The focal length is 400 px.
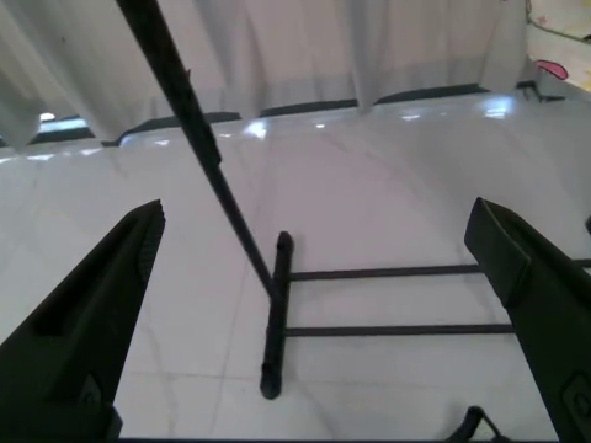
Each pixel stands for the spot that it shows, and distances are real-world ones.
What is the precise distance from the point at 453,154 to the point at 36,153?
151.9 cm

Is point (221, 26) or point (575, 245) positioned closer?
point (575, 245)

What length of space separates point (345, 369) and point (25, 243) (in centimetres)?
107.2

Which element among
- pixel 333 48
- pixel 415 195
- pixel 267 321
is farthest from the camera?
pixel 333 48

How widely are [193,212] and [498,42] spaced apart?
0.999 metres

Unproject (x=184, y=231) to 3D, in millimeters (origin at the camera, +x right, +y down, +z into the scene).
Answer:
(-319, 30, 1133)

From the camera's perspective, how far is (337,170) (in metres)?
1.182

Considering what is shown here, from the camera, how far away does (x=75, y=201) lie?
131.5 centimetres

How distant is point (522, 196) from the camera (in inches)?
39.51

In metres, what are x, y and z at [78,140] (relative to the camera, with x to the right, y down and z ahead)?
(-0.852, -0.316, 1.534)

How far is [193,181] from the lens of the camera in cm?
126.9

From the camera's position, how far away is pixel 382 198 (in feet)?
3.550

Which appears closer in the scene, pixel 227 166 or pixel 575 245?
pixel 575 245

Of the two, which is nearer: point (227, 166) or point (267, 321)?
point (267, 321)

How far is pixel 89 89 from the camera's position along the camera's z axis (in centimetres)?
133.2

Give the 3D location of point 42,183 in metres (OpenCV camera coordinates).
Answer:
(-0.916, -0.136, 1.410)

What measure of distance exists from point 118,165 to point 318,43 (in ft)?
2.609

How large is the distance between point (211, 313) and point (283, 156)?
0.553m

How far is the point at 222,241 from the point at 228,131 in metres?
0.486

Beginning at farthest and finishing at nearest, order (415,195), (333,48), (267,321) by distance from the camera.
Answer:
(333,48), (415,195), (267,321)

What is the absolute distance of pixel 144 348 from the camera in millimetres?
914

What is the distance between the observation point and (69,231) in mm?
1222

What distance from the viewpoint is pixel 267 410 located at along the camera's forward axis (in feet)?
2.562
